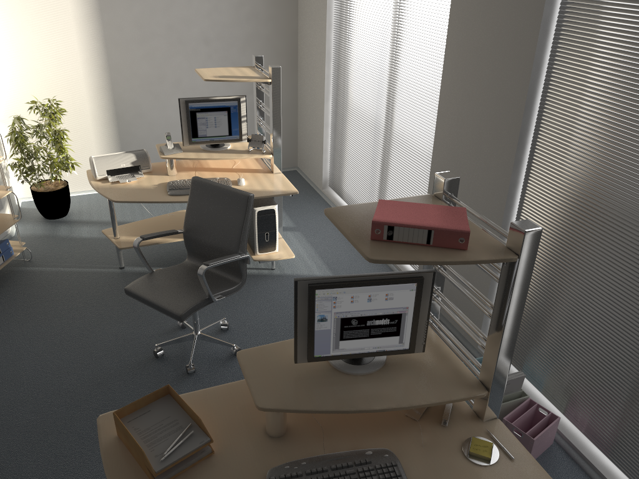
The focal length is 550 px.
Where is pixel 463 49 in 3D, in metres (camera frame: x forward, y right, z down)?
(3.29, 0.86, -1.13)

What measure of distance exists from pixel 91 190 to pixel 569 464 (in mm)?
5029

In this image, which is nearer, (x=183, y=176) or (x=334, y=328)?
(x=334, y=328)

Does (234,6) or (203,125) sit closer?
(203,125)

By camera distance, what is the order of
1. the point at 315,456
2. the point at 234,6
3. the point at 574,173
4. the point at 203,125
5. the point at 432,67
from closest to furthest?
the point at 315,456 → the point at 574,173 → the point at 432,67 → the point at 203,125 → the point at 234,6

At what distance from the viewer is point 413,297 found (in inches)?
80.6

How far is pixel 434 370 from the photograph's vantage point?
2174mm

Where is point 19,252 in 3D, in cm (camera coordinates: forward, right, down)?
(443, -240, 10)

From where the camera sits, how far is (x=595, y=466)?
9.20 ft

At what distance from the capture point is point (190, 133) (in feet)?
14.2

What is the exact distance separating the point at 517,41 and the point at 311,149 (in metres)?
3.37

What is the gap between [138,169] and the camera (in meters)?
4.38

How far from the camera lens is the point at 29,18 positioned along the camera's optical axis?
4964 mm

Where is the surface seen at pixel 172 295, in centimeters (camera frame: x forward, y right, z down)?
(321, -85, 32)

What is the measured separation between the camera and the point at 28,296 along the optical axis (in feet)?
13.5

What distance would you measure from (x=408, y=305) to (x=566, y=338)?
1.36 m

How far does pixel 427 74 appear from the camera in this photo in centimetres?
382

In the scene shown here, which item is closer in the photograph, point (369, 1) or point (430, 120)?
point (430, 120)

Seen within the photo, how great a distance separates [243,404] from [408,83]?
2754mm

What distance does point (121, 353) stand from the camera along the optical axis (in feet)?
11.7

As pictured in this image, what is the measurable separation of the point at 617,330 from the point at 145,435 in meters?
2.16

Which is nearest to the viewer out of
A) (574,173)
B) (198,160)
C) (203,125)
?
(574,173)

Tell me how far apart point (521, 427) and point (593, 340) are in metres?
0.61
